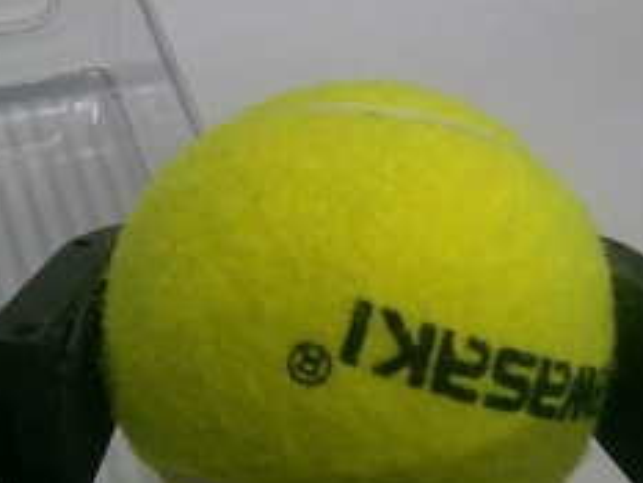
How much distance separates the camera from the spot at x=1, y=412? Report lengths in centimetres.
6.6 centimeters.
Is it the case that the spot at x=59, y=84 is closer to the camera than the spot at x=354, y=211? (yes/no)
No.
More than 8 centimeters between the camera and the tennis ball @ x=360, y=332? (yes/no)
No.
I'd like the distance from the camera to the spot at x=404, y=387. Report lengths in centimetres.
4.9 centimeters.
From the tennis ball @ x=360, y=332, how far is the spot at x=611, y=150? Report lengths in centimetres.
32.8 centimeters.
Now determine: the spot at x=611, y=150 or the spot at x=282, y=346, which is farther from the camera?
The spot at x=611, y=150.
